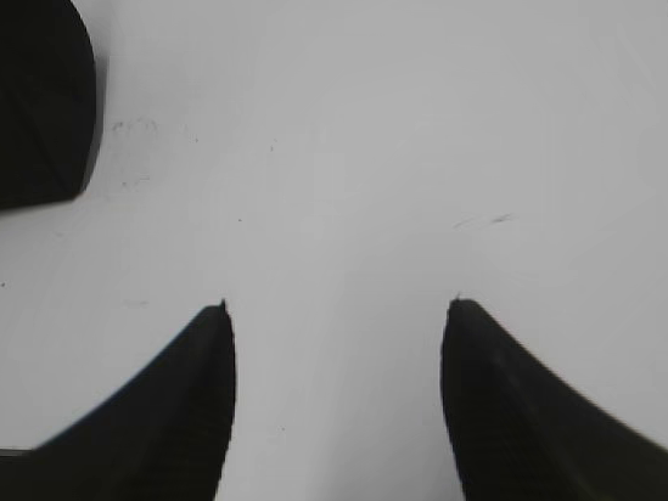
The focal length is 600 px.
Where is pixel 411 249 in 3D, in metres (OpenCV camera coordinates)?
(0.050, 0.000, 0.381)

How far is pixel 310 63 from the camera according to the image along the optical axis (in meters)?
0.479

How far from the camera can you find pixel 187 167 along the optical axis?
16.86 inches

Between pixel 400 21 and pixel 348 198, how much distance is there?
0.192 meters

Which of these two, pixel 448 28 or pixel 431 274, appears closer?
pixel 431 274

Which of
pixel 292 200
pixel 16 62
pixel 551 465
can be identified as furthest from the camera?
pixel 292 200

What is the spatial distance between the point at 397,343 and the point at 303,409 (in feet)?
0.213

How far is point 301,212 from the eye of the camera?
1.318 feet

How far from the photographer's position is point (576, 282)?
14.30 inches

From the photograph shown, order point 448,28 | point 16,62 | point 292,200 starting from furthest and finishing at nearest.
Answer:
1. point 448,28
2. point 292,200
3. point 16,62

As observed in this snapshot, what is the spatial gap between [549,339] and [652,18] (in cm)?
31.5

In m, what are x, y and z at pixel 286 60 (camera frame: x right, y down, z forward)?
(-0.039, -0.155, 0.483)

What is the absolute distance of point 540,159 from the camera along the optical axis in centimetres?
41.5

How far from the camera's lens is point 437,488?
1.006 feet

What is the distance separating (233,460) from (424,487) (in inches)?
3.91

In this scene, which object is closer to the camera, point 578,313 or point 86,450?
point 86,450

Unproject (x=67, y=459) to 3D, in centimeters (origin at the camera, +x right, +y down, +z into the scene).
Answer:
(-3.1, 2.4, 7.1)

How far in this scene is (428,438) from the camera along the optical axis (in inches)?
12.59

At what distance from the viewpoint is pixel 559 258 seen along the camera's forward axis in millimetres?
373

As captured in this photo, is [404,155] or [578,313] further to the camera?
[404,155]

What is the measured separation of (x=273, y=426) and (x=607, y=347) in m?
0.193

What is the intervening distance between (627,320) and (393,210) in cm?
15.5

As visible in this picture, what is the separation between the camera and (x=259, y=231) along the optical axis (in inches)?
15.55
